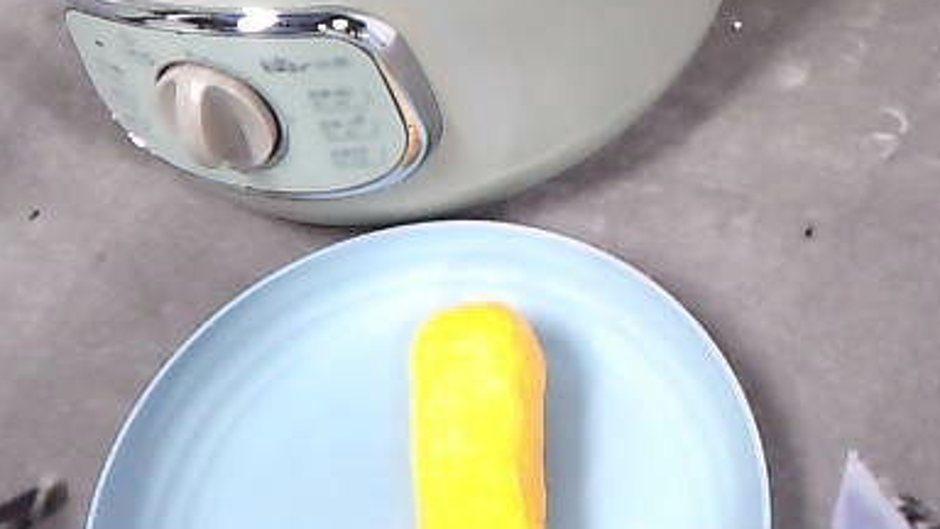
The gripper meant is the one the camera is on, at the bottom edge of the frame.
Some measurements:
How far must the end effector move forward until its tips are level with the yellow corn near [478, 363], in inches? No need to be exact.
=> 7
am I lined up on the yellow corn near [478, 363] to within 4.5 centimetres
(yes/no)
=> no
